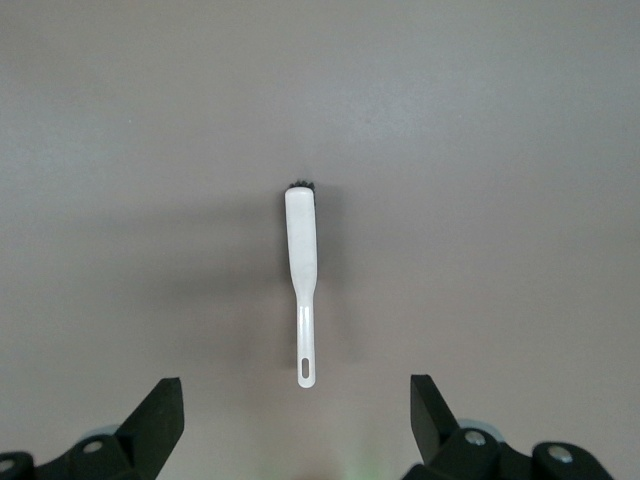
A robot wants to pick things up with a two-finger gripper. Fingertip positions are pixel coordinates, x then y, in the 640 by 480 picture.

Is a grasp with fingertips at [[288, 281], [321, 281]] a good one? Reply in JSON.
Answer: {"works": true}

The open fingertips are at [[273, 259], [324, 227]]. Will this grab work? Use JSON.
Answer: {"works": false, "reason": "off_balance"}

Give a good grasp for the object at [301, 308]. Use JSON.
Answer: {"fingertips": [[287, 280], [323, 279]]}

